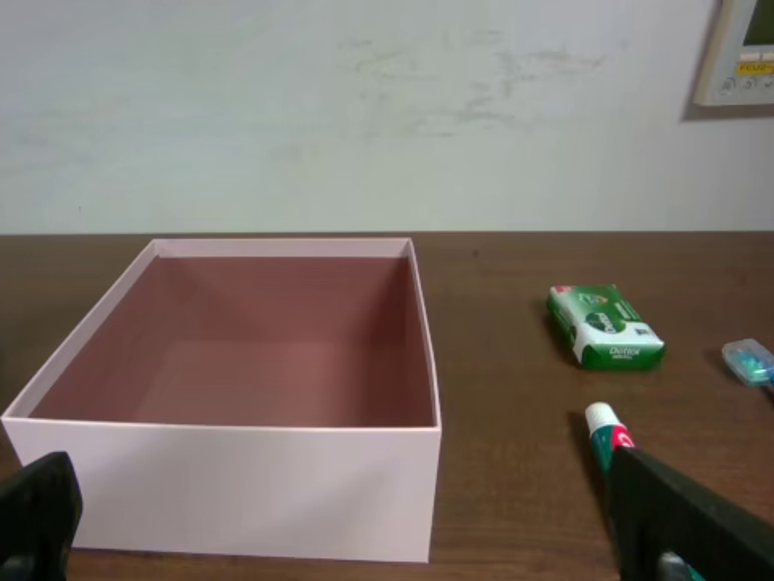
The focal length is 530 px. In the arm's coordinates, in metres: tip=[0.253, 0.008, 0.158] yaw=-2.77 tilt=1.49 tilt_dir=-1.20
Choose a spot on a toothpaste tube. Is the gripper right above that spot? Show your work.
Toothpaste tube: pixel (605, 428)
Where the gripper would land: below the image
Gap right in the image ≈ 0.159 m
Gap up in the image ≈ 0.162 m
Image right, in the arm's axes = (cos(yaw), sin(yaw)) = (cos(-2.77), sin(-2.77)) = (-0.932, -0.363)
Image up, in the arm's axes = (-sin(yaw), cos(yaw)) = (0.363, -0.932)
Move = gap right · image right + gap up · image up = 0.159 · (-0.932, -0.363) + 0.162 · (0.363, -0.932) = (-0.089, -0.209) m
New position = tip + move = (0.253, 0.008) + (-0.089, -0.209) = (0.164, -0.201) m
Distance to move = √((-0.089)² + (-0.209)²) = 0.227 m
Lined up (within 0.02 m)? 0.227 ≥ 0.02, so no
